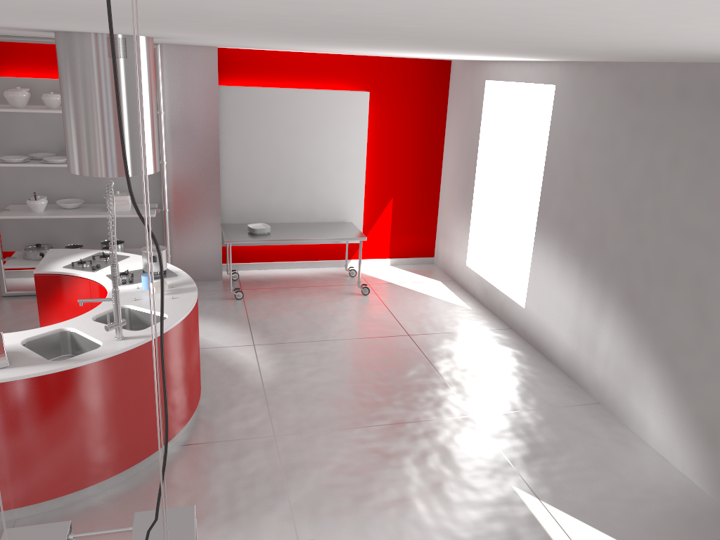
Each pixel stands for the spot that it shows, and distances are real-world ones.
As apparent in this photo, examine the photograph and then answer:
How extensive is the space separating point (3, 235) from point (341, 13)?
633 centimetres

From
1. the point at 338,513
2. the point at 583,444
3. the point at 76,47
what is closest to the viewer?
the point at 338,513

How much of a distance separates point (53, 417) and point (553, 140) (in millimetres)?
4439

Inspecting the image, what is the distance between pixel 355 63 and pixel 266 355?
373 cm

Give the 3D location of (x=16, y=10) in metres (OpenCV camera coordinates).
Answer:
(-1.19, -0.90, 2.17)

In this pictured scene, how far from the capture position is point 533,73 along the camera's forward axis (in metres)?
5.80

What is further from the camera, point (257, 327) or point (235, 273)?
point (235, 273)

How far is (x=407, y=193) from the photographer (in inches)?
314

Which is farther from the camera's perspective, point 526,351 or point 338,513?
point 526,351

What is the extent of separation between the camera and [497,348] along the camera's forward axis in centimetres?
591

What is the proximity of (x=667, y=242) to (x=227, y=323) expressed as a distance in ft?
13.0

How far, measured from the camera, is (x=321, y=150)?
7.23 metres

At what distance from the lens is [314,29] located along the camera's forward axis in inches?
95.4

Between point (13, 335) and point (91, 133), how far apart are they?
4.80 feet

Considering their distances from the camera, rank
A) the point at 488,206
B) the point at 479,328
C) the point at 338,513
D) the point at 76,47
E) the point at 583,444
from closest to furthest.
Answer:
the point at 338,513, the point at 76,47, the point at 583,444, the point at 479,328, the point at 488,206

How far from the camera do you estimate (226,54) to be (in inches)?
273

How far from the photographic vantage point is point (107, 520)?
137 inches

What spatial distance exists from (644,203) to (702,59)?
4.02 ft

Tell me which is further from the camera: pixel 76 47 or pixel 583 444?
pixel 583 444

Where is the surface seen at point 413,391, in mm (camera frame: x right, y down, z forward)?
(428, 984, 5032)

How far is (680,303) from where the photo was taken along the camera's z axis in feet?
13.5

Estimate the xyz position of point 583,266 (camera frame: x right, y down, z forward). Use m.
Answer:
(1.85, -0.03, 5.16)

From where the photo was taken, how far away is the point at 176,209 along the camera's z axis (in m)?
6.96
